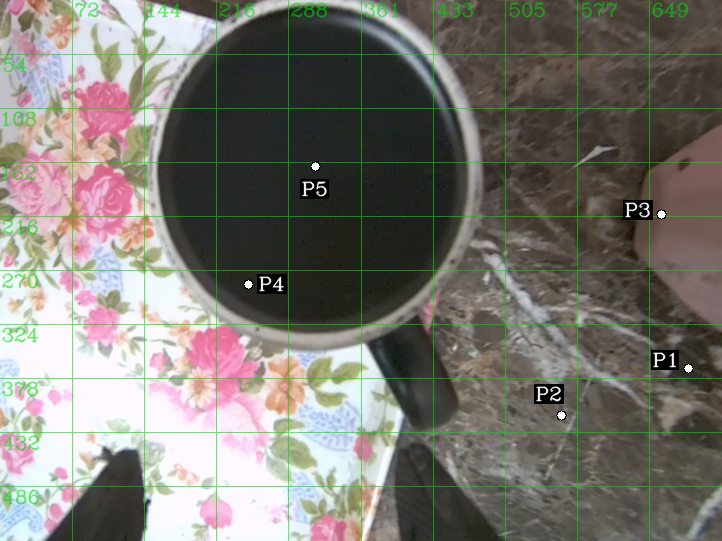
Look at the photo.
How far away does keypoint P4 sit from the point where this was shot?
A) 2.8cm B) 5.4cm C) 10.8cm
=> C
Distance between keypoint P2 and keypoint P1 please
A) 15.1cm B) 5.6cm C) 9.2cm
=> B
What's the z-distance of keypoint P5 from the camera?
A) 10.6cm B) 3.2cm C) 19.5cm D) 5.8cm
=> A
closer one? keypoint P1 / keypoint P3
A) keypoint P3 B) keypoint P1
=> A
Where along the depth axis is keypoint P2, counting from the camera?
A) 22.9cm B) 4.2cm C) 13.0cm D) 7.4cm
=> A
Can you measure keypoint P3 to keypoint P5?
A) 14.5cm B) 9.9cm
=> A
